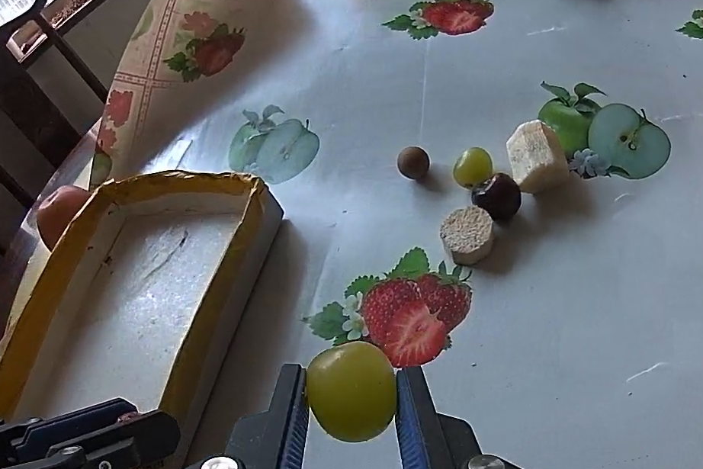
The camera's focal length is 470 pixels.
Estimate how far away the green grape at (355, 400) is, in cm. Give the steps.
Real span ≈ 2.5 cm
Endpoints: (337, 346), (368, 438)
Span in the image = √((368 - 337)² + (438 - 346)²) = 97 px
Depth = focal length · real span / span in the image = 470 · 2.5 / 97 = 12.1 cm
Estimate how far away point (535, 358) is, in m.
0.211
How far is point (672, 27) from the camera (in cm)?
28.0
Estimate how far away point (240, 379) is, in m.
0.266
